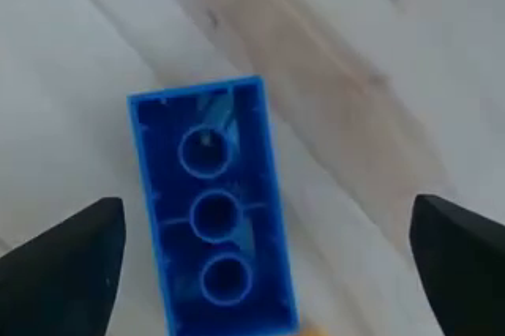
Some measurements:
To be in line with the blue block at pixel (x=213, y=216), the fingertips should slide 1.2cm to the left.
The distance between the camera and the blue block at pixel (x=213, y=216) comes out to 12.2cm.
